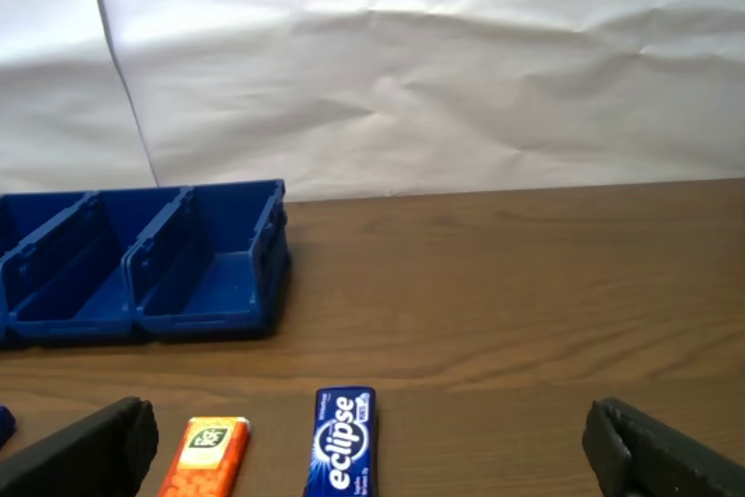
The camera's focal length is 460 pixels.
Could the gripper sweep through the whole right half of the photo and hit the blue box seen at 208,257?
No
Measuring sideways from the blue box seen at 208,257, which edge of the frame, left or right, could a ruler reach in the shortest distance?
Left
